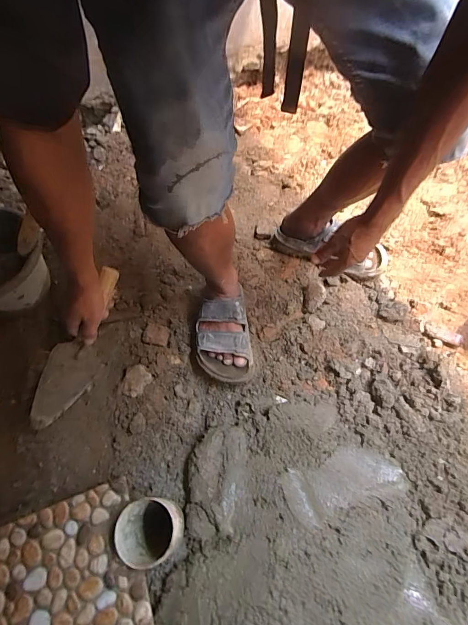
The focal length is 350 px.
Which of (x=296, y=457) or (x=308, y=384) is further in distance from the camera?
(x=308, y=384)

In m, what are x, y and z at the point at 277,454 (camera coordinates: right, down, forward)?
(0.075, 0.243, 0.593)

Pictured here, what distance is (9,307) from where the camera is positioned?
28.04 inches

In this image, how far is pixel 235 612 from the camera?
490 mm

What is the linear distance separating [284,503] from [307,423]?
13.1 cm

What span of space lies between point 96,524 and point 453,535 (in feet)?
1.794

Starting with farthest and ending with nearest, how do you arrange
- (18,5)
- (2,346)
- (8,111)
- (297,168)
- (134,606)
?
(297,168)
(2,346)
(134,606)
(8,111)
(18,5)

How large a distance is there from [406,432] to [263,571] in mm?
326

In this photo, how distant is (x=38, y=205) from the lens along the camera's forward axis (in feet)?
1.319

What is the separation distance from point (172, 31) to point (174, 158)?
0.349ft

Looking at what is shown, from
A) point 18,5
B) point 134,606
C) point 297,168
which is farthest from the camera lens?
point 297,168

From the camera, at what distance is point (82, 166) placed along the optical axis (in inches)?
16.17

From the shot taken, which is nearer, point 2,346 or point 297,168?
point 2,346

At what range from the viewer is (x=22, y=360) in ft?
2.494

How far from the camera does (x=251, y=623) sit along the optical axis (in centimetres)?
48.2

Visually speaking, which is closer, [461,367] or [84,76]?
[84,76]

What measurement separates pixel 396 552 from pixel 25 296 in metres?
0.820

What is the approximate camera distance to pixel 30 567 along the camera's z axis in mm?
524

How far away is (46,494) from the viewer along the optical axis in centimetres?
60.2

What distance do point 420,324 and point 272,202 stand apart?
19.39 inches

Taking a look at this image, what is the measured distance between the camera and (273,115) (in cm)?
113.1

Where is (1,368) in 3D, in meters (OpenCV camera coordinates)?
(-0.503, 0.120, 0.748)

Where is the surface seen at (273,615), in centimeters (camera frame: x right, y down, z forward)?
(5.6, 42.2, 48.4)
